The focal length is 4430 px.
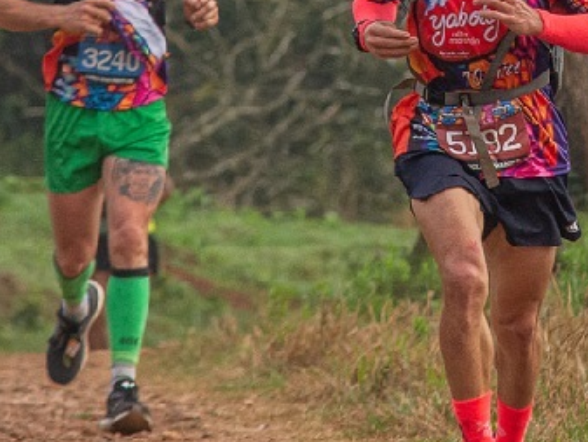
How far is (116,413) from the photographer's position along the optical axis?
17.3 metres

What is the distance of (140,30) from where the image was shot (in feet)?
57.1

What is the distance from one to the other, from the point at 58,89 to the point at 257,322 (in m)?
5.51

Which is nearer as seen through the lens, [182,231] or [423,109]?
[423,109]

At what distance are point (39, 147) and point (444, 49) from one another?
159 feet

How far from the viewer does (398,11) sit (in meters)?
12.1

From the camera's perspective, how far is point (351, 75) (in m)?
54.5

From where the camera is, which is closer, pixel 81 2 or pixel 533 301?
pixel 533 301

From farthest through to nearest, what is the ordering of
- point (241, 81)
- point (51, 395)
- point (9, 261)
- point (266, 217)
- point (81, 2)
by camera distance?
point (241, 81) → point (266, 217) → point (9, 261) → point (51, 395) → point (81, 2)

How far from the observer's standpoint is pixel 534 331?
1235 centimetres

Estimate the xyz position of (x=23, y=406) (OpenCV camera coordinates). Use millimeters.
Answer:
(-1204, 824, 19686)

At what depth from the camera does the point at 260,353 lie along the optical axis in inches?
827

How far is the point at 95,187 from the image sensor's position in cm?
1805

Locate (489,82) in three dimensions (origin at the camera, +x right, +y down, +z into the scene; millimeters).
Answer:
(534, -377, 12115)

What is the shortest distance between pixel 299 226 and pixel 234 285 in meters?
6.19

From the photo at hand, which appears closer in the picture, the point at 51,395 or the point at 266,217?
the point at 51,395

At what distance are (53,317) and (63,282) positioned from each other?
1500 cm

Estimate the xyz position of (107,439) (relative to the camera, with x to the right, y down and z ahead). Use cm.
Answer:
(-72, 84, 1711)

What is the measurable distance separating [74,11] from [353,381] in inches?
89.0

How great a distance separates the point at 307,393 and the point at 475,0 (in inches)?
290

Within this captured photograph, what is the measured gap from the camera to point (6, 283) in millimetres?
34562

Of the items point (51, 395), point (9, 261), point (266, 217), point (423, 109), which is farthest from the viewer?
point (266, 217)

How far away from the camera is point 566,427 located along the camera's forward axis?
1482cm
